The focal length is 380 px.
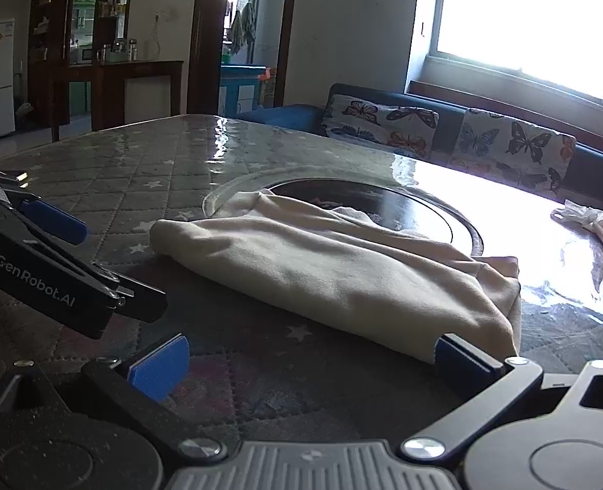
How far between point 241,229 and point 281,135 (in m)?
0.485

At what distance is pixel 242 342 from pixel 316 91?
2262 millimetres

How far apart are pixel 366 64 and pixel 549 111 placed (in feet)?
4.375

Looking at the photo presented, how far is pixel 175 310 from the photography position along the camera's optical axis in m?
0.234

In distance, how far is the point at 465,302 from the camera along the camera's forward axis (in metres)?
0.217

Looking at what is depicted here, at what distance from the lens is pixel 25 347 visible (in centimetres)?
18.0

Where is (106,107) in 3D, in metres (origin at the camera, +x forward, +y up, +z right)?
(2.735, 1.142, -1.638)

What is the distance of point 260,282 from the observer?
0.244 metres

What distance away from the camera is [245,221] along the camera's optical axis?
11.99 inches

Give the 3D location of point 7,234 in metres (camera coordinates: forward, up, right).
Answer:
(0.101, 0.004, -0.101)

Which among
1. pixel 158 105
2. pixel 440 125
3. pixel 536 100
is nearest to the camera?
pixel 440 125

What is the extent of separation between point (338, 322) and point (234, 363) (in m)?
0.067

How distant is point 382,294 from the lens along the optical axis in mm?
224

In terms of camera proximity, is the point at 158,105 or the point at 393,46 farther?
the point at 158,105

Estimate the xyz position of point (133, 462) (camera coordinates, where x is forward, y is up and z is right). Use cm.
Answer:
(4.7, -3.3, -2.6)

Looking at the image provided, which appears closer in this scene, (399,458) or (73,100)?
(399,458)

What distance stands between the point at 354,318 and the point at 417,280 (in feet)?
0.179

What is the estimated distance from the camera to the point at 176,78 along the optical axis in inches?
105.21

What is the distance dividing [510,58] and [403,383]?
288.2 cm

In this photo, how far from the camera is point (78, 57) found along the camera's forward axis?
3.672m

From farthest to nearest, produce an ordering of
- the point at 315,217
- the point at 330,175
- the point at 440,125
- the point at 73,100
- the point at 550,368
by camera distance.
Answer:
the point at 73,100, the point at 440,125, the point at 330,175, the point at 315,217, the point at 550,368

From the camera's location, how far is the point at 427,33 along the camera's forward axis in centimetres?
224.7
